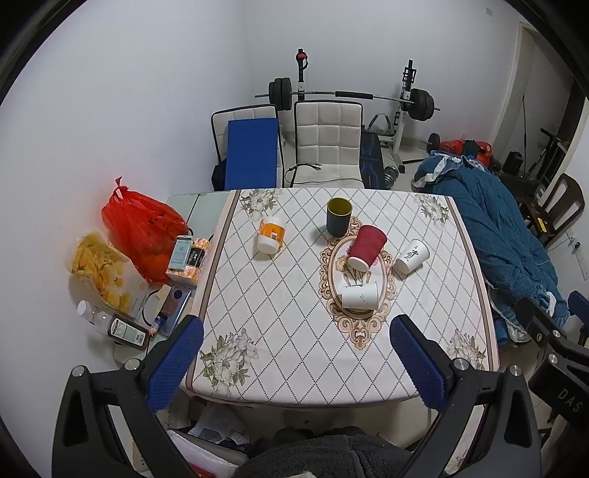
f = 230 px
Please compare point 128,377 and point 225,218 and say which is nearer to the camera. Return JSON.

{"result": "point 128,377"}

Which is nearer to us in this shot, point 418,289 or point 235,69? Return JSON.

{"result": "point 418,289"}

depth of point 265,205
In inches, please. Return JSON.

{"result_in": 30.6}

Please compare point 220,78 and point 417,300 and say which is nearer to the camera. Return JSON.

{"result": "point 417,300"}

Taking depth into account, what's the distance between point 235,69 and point 417,300? In inches, please. Return JSON.

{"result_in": 74.3}

